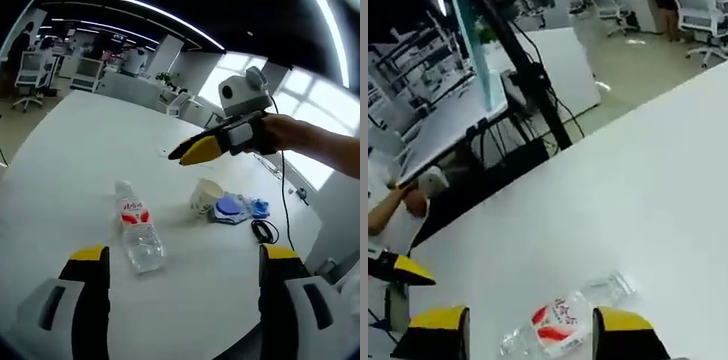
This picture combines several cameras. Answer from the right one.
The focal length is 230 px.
Looking through the camera, the bottle at <564, 325> is about 19 cm away.
Relative to the camera, point <583, 31> is deeper than point <450, 286> by 384 cm.
Seen from the camera, point <638, 289> lies at a depth of 23 cm.
In this image, the depth of point <719, 125> is roughly 34 cm.
The range from the camera to point <659, 109> is 44 cm.
